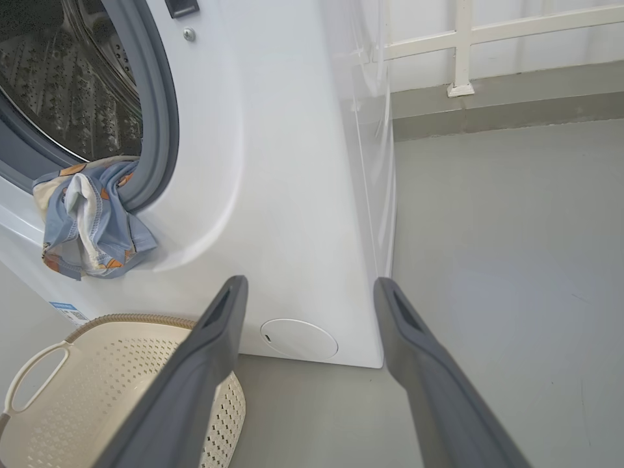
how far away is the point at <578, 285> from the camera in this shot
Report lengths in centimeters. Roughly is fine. Maybe 48 centimeters.
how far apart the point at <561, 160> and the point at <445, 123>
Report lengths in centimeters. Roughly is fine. Around 29 centimeters, point to point.
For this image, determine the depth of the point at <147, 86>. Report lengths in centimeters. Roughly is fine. About 25 centimeters.
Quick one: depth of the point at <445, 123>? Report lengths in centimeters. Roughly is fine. The depth is 88 centimeters.
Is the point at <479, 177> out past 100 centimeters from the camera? no
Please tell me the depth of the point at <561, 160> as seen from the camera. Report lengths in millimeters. Around 704 millimeters.
